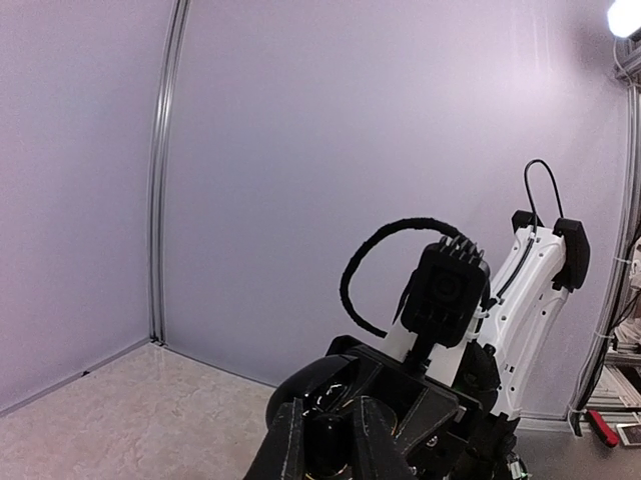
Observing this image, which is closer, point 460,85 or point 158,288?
point 460,85

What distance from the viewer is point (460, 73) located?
0.573 m

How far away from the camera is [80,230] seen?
0.607 metres

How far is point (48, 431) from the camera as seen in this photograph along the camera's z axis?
1.331ft

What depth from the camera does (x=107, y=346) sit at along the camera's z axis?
70.1 centimetres

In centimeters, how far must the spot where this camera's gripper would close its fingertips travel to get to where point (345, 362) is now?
3.4

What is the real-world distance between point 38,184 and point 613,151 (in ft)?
3.505

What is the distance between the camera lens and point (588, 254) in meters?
0.374

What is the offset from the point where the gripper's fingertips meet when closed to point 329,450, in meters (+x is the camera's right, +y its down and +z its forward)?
(0.001, 0.003, -0.014)

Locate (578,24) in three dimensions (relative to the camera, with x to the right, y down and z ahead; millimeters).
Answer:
(503, -423, 471)

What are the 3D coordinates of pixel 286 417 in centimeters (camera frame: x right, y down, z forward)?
(-0.9, 4.5, 8.2)

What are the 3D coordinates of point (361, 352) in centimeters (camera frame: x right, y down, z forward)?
(2.1, 6.0, 18.4)

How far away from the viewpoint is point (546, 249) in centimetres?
34.3

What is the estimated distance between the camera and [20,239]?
0.471m

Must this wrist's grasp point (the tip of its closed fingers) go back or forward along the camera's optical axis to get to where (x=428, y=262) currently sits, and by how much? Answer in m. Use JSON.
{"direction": "forward", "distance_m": 0.072}

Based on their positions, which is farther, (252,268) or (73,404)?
(252,268)

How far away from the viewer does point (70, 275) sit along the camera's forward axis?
592 millimetres

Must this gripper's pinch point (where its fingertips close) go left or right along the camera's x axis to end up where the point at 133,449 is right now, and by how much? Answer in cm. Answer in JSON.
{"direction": "left", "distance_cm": 29.7}

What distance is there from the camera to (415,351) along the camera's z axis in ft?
0.619

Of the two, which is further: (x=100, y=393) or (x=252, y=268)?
(x=252, y=268)

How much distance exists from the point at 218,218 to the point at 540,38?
0.774 m

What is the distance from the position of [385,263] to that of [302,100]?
362 millimetres

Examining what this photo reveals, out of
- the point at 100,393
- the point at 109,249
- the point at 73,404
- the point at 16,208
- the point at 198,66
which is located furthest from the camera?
the point at 198,66

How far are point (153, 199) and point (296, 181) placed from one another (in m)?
0.375

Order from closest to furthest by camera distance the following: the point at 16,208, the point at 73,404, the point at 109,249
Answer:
the point at 16,208 → the point at 73,404 → the point at 109,249

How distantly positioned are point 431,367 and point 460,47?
60.9 cm

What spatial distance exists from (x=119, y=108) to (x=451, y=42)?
69.5cm
